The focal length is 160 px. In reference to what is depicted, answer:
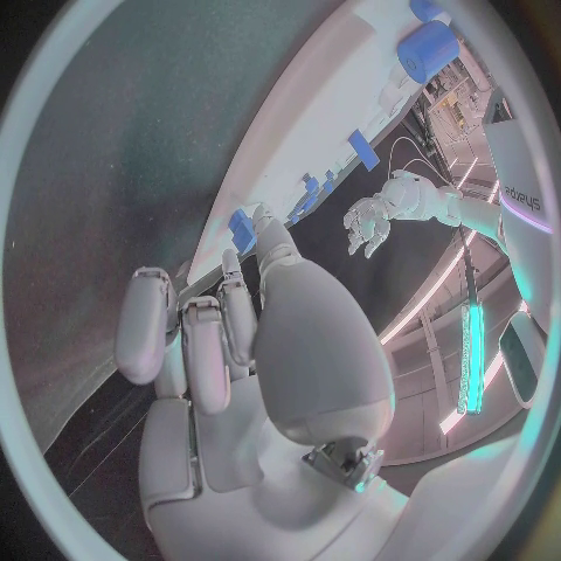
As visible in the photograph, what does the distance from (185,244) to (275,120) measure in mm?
94

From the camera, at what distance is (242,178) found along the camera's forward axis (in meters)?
0.086

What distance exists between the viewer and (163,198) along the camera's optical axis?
0.199 feet

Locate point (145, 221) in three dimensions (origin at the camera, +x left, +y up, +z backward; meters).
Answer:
(0.064, 0.023, -0.060)

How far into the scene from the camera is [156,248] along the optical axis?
8.2 cm

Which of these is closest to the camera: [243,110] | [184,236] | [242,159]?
[243,110]

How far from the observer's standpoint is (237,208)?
0.393 feet

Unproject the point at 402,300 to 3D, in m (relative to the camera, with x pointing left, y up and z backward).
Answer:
(-1.112, -0.142, -1.106)

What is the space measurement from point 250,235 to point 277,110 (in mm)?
72

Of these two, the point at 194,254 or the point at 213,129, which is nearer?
the point at 213,129

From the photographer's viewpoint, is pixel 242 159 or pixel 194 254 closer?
pixel 242 159

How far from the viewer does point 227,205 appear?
0.345 feet

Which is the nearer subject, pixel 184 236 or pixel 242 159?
pixel 242 159

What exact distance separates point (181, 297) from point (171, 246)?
110 mm

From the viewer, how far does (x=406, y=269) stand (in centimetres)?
103.4

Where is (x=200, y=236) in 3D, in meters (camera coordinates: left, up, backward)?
(0.062, 0.029, -0.120)

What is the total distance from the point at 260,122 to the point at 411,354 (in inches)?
120.57

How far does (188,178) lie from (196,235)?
0.176 feet

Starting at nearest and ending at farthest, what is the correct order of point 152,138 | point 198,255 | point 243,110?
point 152,138, point 243,110, point 198,255

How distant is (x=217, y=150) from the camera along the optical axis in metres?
0.066

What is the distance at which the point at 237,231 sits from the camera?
12.2cm

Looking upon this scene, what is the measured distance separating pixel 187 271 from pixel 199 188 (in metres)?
0.093

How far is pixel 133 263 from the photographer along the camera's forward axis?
0.233 feet
